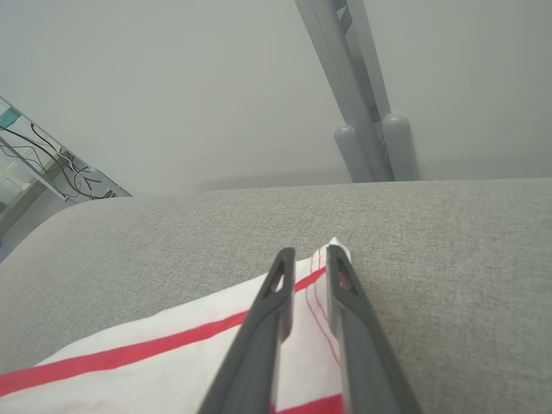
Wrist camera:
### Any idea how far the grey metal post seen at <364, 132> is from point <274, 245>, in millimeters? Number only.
327

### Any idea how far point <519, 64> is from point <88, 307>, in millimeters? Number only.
457

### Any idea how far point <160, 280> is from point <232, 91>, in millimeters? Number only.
373

